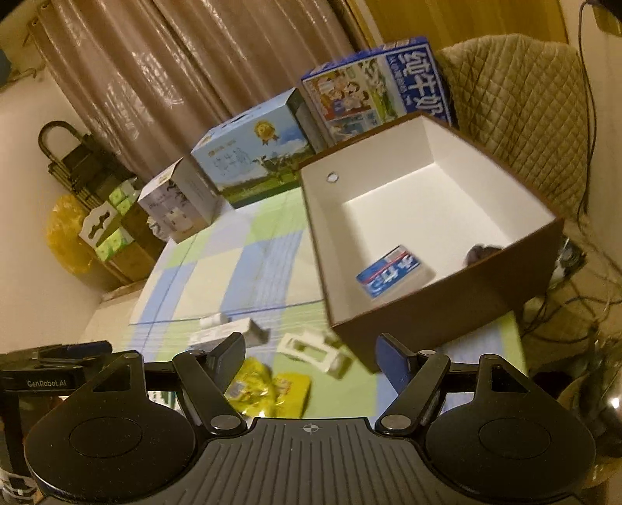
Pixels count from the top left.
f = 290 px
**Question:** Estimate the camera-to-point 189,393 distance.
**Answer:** 0.07 meters.

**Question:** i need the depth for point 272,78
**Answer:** 1.27 meters.

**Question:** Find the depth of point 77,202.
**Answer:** 1.33 meters.

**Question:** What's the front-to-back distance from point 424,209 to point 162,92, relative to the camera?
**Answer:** 0.86 meters.

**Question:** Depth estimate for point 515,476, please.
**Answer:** 0.03 meters.

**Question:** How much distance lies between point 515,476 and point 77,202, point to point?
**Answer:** 2.01 meters.

